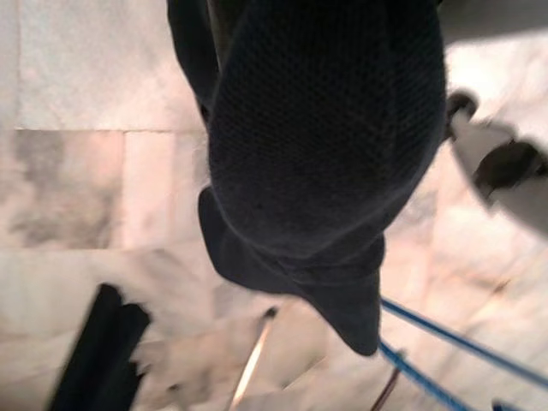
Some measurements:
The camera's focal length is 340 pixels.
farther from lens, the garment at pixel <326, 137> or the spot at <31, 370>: The spot at <31, 370>.
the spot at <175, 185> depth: 0.79 m.
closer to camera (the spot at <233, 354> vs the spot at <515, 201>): The spot at <515, 201>.
